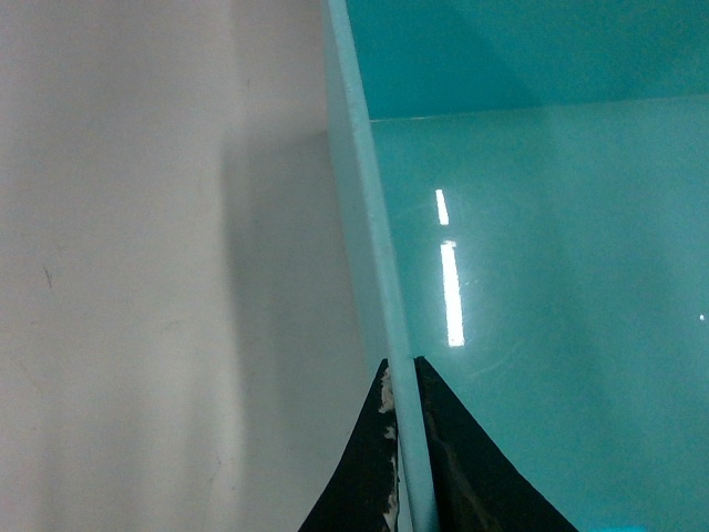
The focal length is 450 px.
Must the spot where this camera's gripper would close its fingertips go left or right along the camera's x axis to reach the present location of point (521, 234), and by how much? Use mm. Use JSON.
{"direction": "right", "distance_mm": 58}

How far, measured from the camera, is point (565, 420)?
168 millimetres

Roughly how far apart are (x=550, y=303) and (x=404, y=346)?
0.118 meters

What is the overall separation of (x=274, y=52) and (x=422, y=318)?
0.453 ft

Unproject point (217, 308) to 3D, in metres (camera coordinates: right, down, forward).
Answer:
(-0.054, 0.012, 0.167)

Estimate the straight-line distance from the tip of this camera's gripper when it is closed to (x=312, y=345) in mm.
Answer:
72

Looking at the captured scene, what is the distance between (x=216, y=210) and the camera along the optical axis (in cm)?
17.8

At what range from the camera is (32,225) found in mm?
169

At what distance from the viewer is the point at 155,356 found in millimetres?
161

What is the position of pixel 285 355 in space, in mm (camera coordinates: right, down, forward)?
(-29, 29, 165)

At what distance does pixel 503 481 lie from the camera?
6.5 centimetres

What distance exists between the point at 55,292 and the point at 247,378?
0.253 ft

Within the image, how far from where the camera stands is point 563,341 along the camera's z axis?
17.7cm

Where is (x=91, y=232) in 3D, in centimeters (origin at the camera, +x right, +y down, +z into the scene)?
(-10.4, -1.7, 17.1)

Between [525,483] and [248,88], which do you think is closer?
[525,483]

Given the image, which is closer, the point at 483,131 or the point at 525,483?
the point at 525,483

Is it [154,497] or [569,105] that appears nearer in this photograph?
[154,497]

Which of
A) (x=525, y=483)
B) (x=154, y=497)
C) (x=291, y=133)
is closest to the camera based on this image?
(x=525, y=483)

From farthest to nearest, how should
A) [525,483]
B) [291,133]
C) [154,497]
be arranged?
[291,133] > [154,497] > [525,483]

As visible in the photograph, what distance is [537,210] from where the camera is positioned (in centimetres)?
19.0

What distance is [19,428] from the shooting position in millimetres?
149

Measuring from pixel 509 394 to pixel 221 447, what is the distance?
0.106 metres

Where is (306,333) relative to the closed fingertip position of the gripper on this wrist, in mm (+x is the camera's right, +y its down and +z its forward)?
(-30, -2, 68)

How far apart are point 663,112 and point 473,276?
130 millimetres

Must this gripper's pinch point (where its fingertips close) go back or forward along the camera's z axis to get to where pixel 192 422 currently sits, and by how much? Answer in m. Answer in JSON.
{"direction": "forward", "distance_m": 0.055}

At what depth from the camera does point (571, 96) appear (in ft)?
0.659

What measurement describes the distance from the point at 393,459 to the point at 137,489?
0.121 meters
